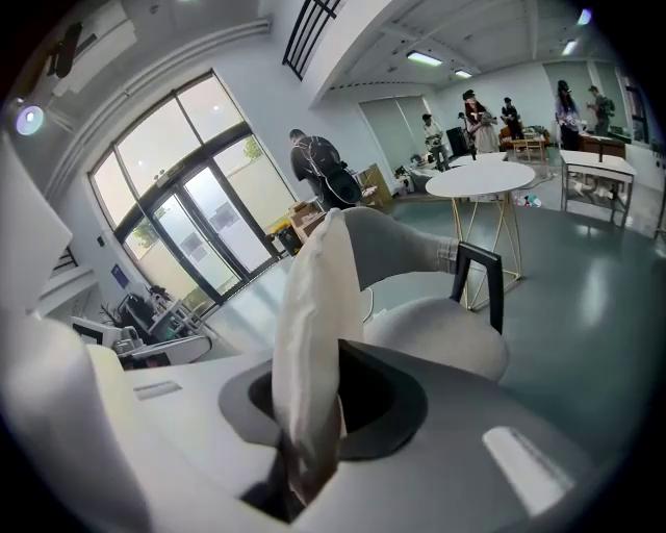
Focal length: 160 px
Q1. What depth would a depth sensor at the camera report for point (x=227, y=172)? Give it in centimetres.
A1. 235

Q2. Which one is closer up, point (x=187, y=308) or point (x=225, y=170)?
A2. point (x=187, y=308)

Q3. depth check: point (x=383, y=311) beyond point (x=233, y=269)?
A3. Nope

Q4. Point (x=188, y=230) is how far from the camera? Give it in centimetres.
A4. 232

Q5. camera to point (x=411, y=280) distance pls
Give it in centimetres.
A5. 111

